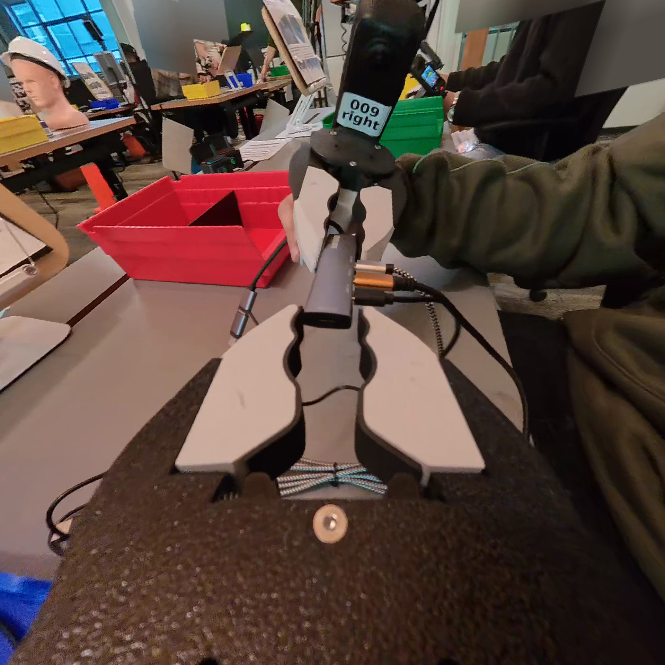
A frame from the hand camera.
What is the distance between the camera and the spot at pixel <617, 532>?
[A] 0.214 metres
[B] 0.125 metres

[A]

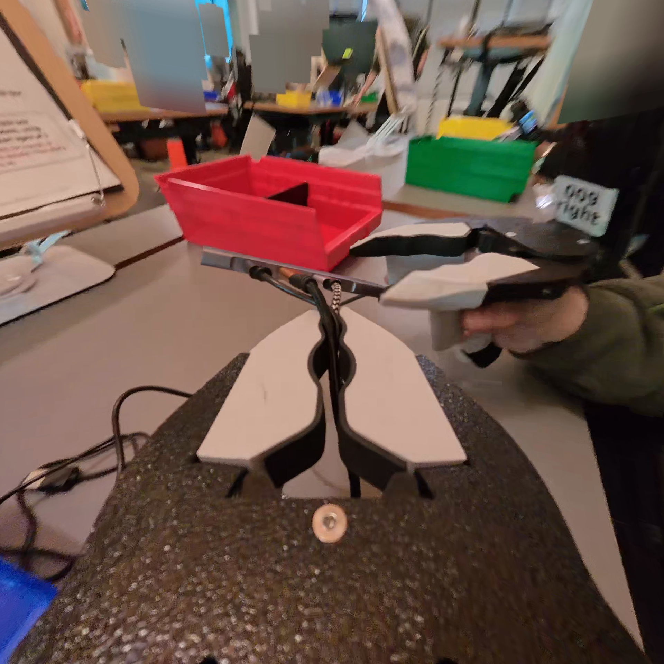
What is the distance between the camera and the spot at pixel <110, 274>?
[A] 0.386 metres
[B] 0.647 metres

[A]

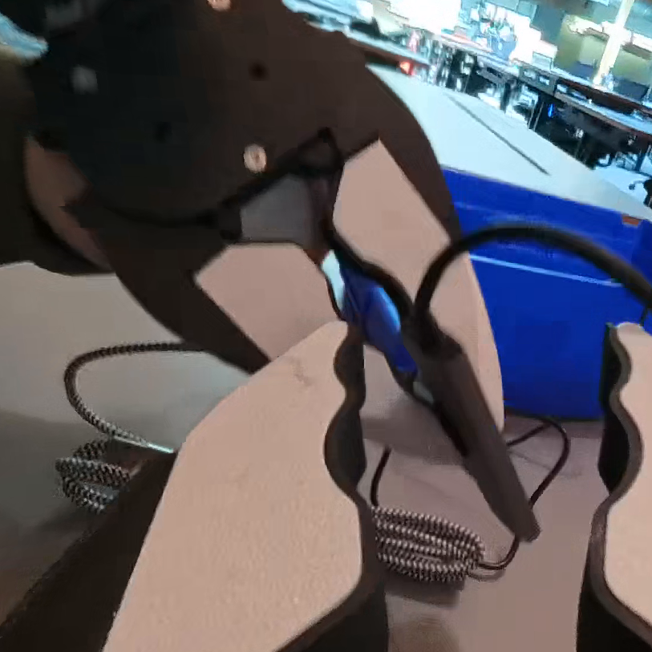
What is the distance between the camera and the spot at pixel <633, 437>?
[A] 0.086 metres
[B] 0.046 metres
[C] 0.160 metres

[A]

